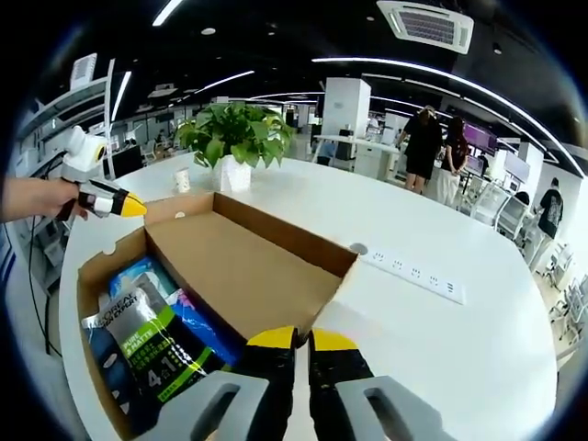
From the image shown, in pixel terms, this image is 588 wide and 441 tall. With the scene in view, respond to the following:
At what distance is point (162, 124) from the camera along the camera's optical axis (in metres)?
4.309

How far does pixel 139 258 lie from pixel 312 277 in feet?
0.949

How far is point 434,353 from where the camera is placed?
18.5cm

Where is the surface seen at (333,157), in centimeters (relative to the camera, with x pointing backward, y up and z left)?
(-397.4, 172.7, -72.8)

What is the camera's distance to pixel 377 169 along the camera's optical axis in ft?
9.028

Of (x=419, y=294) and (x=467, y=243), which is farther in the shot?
(x=467, y=243)

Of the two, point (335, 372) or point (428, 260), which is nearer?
point (335, 372)

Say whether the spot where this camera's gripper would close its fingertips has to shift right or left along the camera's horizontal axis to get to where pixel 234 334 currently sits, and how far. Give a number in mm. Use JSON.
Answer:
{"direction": "left", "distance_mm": 65}

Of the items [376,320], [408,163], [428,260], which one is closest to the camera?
[376,320]

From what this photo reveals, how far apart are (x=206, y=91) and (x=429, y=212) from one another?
7.398m

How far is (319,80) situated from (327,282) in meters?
6.306

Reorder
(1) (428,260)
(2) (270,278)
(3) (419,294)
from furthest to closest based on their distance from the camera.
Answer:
(1) (428,260)
(3) (419,294)
(2) (270,278)

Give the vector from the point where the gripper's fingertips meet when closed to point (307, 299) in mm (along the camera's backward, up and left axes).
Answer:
(-59, -8, 5)

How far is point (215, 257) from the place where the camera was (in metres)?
0.214

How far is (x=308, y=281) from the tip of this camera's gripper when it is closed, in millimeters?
88

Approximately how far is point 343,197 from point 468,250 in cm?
43.5

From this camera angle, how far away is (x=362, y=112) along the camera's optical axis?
4.506 metres

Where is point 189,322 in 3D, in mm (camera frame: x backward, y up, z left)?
(-149, -81, 105)

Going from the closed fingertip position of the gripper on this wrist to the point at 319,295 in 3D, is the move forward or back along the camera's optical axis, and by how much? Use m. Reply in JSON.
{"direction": "forward", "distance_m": 0.069}

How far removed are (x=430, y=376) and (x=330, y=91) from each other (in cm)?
596.2

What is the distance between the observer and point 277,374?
63mm

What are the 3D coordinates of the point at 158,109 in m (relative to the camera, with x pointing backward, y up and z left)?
(-3.977, 4.094, 4.600)

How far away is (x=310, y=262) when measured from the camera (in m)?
0.248

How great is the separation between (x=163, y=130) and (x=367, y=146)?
20.162ft

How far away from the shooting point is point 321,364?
7.1 cm

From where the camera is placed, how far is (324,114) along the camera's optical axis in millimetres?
4685

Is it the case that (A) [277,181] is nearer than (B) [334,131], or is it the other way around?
(A) [277,181]
